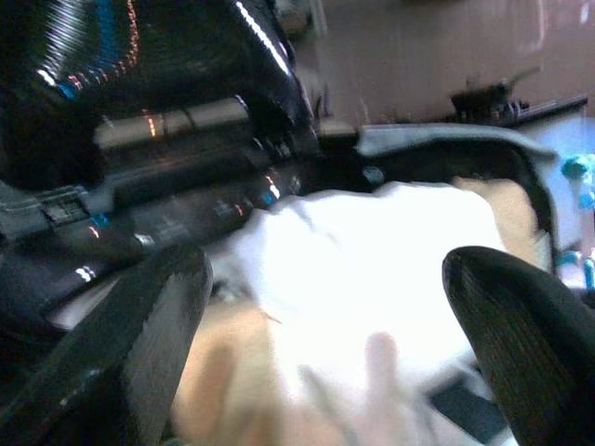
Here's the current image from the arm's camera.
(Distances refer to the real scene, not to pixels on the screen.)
Input: Between point 284,67 and point 290,229, what's the distance?
Output: Close to 41.3cm.
Input: Between point 211,114 and point 69,40, what's the distance?
Output: Close to 18.9cm.
Input: Between point 197,55 and point 368,322, what's the distance?
Output: Close to 44.9cm.
Input: From where this photo was taken, how far away is point 69,40?
Output: The camera is 44.3cm from point 69,40.
Input: What's the camera depth reading for point 290,229?
Output: Around 24.7cm.
Input: Give me the depth of point 211,114.
Output: Looks like 54.6cm.
